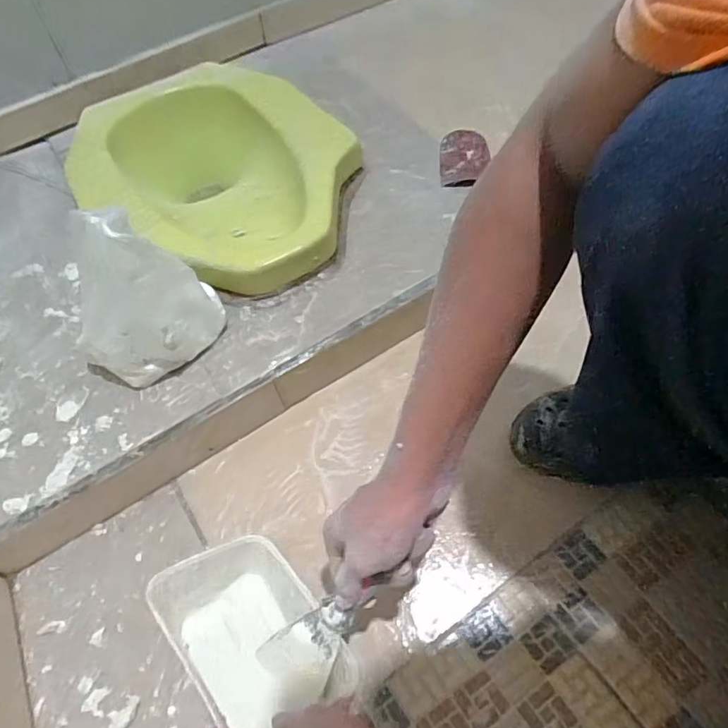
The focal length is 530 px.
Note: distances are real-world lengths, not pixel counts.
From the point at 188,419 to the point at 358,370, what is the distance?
211mm

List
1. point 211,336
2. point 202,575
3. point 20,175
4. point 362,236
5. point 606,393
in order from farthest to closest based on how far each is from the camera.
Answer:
point 20,175 → point 362,236 → point 211,336 → point 606,393 → point 202,575

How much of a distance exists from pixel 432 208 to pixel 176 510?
1.646 ft

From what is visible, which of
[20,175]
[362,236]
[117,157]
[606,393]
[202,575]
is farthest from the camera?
[117,157]

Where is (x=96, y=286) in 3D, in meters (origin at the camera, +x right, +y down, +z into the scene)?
(-0.260, -0.075, 0.520)

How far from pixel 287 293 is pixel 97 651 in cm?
43.0

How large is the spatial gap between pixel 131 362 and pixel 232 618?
28.3 centimetres

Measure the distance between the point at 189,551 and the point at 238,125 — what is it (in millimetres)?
703

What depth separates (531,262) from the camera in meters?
0.363

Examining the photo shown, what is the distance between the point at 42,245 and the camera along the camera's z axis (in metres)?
0.731

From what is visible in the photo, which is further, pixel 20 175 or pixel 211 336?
pixel 20 175

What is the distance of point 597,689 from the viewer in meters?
0.471

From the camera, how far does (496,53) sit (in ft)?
3.180

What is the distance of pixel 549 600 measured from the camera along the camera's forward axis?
516mm

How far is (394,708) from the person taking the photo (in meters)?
0.477

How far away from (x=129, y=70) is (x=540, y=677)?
1.117 m

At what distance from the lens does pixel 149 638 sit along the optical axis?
1.705 feet

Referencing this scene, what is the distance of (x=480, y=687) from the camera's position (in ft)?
1.571

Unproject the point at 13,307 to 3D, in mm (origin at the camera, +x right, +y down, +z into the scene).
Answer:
(-448, -72, 685)

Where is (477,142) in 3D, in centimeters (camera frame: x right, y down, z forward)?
(16.5, -31.9, 77.7)

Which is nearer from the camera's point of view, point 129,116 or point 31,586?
point 31,586

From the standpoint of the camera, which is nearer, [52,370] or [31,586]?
[31,586]

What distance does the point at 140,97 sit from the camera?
85.8cm
